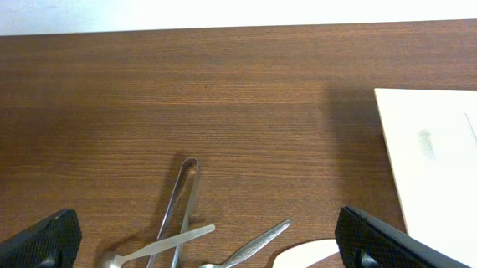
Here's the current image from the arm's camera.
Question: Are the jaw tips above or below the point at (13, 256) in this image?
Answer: above

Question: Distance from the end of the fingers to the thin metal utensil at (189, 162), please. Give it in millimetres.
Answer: roughly 247 millimetres

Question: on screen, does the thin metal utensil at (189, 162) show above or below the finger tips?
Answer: above

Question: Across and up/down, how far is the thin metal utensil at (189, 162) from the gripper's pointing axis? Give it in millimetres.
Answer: left: 26 millimetres, down: 117 millimetres

